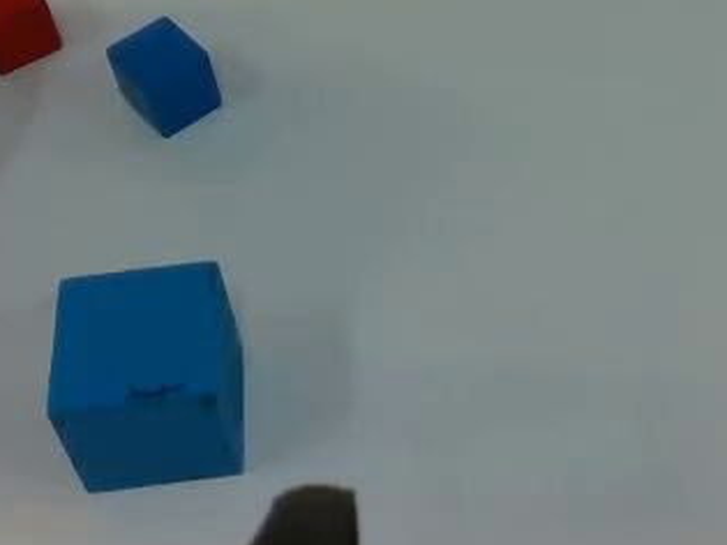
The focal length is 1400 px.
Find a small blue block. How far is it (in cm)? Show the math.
Pixel: (165, 72)
Edge pixels: (139, 27), (192, 122)
Span in the image = √((192 - 139)² + (122 - 27)²) = 109 px
Physical span ≈ 4.1 cm
Depth = focal length · physical span / span in the image = 1400 · 4.1 / 109 = 52.7 cm
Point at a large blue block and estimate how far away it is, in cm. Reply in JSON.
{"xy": [146, 375], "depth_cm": 41.1}
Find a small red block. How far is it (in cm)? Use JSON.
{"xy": [8, 17], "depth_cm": 55.3}
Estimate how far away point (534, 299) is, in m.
0.479
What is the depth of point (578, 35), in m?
0.563
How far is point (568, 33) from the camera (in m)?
0.564
